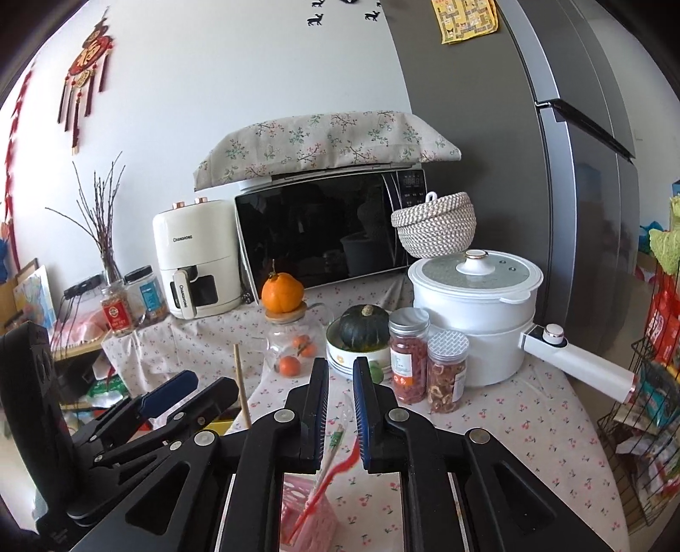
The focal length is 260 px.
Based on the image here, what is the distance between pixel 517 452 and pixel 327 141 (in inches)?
25.14

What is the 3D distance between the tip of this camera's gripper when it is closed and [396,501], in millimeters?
241

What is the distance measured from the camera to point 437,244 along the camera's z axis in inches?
17.35

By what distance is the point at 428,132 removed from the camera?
0.493m

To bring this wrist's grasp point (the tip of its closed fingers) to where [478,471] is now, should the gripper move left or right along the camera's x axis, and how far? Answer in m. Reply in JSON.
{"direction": "right", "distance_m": 0.036}

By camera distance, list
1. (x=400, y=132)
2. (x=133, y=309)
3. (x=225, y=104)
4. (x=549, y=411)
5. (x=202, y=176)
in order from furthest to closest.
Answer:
(x=225, y=104), (x=133, y=309), (x=400, y=132), (x=202, y=176), (x=549, y=411)

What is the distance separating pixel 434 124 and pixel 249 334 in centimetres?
85.7

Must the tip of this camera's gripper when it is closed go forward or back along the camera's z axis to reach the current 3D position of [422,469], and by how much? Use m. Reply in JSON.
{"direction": "back", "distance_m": 0.075}

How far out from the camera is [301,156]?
0.475m

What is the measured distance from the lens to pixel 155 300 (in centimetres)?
59.0

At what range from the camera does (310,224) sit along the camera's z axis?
1.813 ft

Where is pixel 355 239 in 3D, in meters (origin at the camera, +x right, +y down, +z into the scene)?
(0.032, -0.137, 0.594)

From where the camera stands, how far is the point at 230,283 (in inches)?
24.81

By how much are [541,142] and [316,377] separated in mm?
618

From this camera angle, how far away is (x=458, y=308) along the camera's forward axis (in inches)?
13.06

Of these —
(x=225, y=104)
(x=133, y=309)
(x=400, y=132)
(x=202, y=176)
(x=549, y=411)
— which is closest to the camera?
(x=549, y=411)

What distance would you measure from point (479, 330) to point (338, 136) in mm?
460

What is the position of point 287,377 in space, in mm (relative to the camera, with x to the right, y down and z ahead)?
(-108, 155, 495)

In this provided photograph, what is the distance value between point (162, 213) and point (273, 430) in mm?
668

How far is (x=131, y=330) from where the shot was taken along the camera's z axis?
0.558 meters

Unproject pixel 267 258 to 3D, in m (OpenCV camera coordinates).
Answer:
(-0.164, -0.089, 0.553)

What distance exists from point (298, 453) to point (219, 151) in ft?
1.762

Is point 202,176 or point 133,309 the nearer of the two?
point 202,176

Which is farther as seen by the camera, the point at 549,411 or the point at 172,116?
the point at 172,116

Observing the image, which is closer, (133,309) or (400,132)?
(400,132)

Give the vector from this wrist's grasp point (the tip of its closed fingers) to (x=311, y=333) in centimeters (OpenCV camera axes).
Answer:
(-6.1, 3.2, 38.1)

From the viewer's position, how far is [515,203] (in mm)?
500
